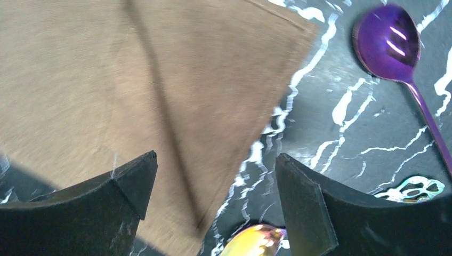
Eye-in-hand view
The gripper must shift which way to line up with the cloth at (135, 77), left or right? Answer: Left
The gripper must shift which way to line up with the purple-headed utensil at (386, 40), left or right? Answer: Right
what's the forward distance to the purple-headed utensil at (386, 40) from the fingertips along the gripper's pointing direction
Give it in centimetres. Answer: About 6.7 cm
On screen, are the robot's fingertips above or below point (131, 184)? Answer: Above
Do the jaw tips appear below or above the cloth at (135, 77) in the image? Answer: Below
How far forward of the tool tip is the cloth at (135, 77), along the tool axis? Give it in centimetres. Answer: About 9.1 cm
